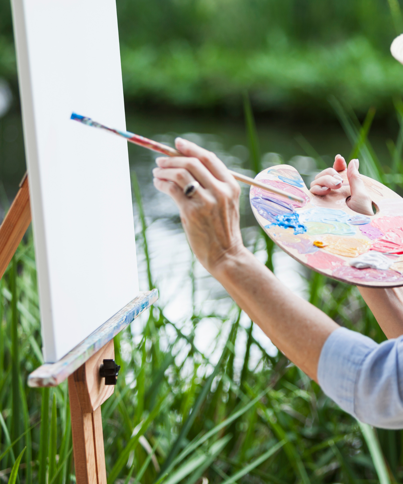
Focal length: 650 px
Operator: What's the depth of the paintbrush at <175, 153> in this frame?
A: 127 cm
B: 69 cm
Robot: B: 69 cm
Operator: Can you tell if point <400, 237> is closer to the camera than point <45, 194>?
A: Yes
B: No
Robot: B: No
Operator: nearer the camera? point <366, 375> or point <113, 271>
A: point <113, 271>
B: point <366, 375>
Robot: B: point <366, 375>
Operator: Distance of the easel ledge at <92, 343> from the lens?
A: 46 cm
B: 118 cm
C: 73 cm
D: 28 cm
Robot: C: 73 cm
